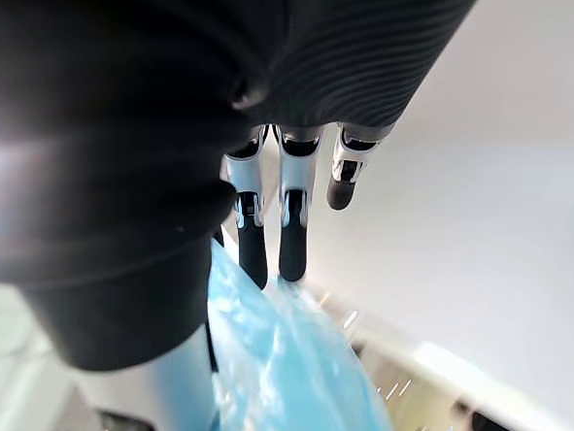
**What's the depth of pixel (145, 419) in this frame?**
around 0.065 meters

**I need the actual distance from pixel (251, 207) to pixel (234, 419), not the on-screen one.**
around 0.089 meters

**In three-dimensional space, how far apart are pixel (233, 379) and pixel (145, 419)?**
around 0.069 meters

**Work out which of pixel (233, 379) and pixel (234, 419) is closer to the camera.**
pixel (234, 419)

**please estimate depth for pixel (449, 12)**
around 0.058 meters

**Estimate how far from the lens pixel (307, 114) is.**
around 0.080 meters

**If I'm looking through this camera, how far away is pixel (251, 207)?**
around 0.144 meters

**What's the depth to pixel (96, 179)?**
around 0.047 meters

